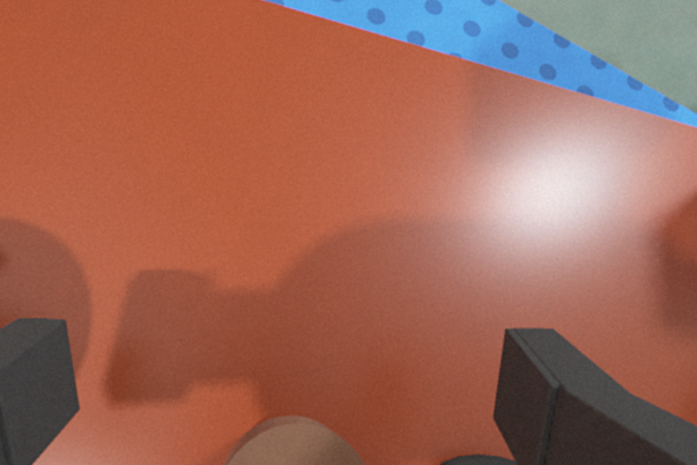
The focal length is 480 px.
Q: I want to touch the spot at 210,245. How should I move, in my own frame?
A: Left 2.9 cm, up 1.6 cm, forward 5.0 cm
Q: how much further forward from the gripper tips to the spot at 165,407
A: 2.4 cm
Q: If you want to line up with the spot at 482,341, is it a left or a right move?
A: Right
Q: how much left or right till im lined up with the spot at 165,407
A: Left 3.9 cm
